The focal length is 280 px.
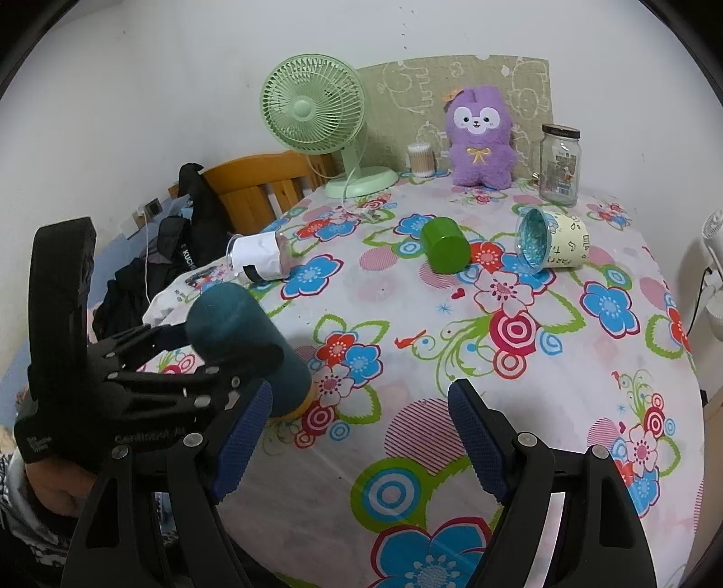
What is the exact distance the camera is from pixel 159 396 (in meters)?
0.097

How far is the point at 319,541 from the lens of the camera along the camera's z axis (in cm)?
13.5

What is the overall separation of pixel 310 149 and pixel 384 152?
8.55 inches

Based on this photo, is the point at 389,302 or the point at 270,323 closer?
the point at 270,323

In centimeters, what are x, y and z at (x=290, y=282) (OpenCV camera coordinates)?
(-9.3, -3.7, 36.2)

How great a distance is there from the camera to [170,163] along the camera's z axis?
37.90 inches

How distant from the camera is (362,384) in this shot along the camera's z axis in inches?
8.86

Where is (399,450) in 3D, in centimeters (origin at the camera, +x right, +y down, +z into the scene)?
(2.8, 9.9, 17.5)

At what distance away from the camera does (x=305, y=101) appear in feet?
1.273

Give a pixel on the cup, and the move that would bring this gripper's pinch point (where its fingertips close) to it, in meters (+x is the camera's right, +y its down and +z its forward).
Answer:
(253, 344), offset (-0.064, -0.016, 0.027)

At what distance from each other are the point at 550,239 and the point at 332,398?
25.5cm

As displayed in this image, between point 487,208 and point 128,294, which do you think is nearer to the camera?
point 487,208

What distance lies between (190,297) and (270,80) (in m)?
0.436

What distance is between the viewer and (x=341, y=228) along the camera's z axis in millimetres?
448

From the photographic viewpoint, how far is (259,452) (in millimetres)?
194

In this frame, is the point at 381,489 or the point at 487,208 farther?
the point at 487,208

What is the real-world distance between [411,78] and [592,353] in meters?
0.617

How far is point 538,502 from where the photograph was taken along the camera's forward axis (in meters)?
0.046
